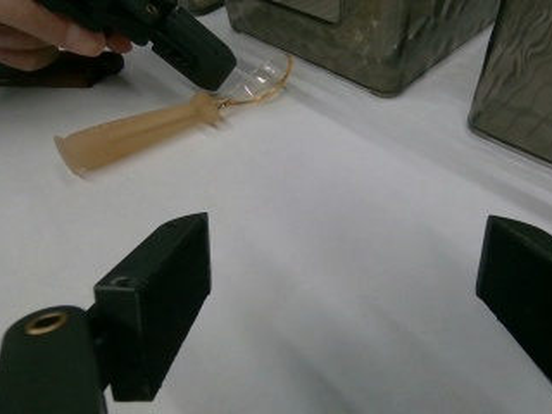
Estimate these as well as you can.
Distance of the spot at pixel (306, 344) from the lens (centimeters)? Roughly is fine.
Roughly 13 cm.
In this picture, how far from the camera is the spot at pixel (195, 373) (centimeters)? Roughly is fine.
Roughly 13 cm from the viewpoint.
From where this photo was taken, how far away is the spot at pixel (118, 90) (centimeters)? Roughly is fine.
Close to 25 cm.
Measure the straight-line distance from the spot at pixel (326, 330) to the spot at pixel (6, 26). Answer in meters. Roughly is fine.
Around 0.22 m, point to point.
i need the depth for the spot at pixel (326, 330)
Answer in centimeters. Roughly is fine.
13 cm.
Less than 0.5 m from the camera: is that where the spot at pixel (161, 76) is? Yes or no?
yes
